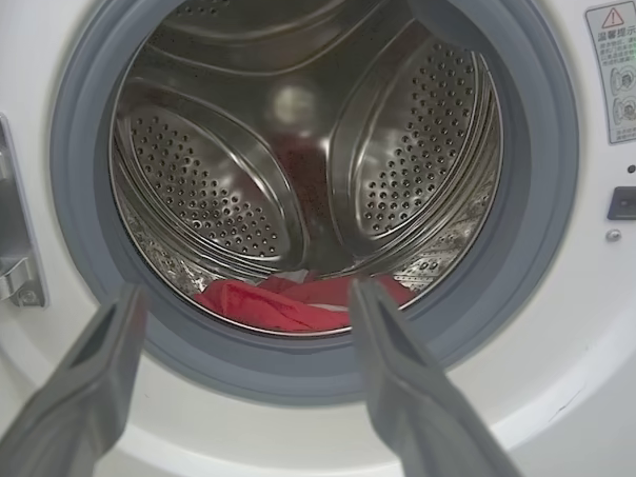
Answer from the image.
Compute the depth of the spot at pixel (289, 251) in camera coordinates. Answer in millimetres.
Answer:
801 millimetres
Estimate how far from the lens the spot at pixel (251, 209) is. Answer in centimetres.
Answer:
76.9 centimetres
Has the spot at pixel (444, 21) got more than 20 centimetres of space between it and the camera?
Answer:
yep
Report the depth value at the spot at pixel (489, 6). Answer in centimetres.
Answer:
30.0 centimetres
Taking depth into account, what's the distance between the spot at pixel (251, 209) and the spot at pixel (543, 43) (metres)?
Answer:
0.515 metres
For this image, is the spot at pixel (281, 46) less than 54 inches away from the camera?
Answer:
yep
